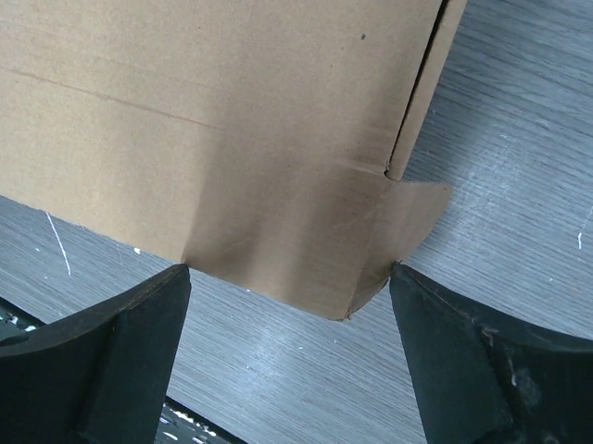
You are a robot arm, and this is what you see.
Quick one: depth of the cardboard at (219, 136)? (Unit: centimeters) Answer in JSON. Answer: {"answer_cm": 12}
Is the cardboard left or right of the robot hand? Answer in JSON. Answer: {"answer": "left"}
